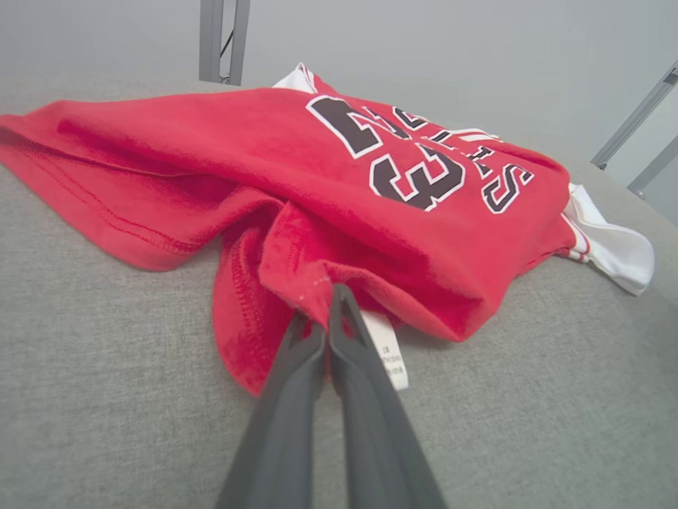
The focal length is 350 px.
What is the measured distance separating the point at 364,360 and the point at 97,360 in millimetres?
104

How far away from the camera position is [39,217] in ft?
0.491

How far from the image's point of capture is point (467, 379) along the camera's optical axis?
0.511 feet

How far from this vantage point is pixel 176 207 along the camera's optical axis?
165mm

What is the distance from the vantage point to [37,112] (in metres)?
0.180

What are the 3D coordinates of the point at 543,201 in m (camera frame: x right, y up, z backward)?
(0.140, 0.036, -0.237)

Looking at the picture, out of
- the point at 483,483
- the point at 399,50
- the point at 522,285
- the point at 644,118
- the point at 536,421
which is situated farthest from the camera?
the point at 644,118

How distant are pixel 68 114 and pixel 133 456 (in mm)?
172

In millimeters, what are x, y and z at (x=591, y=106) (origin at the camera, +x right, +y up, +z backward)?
(627, 368, -858)

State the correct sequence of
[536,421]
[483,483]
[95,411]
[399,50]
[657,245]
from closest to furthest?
[95,411], [483,483], [536,421], [657,245], [399,50]

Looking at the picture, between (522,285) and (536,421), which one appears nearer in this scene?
(536,421)

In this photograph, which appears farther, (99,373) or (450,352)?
(450,352)

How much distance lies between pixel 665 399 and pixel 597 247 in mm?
109

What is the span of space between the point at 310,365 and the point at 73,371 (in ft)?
0.317

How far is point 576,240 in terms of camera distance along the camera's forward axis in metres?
0.243

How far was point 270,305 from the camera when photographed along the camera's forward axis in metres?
0.131

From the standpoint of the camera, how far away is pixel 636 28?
2.403ft

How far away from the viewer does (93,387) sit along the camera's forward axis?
114mm

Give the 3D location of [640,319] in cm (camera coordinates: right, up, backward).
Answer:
(20.2, -4.4, -22.5)

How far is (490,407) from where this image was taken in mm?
150

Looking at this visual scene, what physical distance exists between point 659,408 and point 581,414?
0.062m

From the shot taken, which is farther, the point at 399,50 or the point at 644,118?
the point at 644,118

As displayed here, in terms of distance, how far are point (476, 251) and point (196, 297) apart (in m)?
0.132
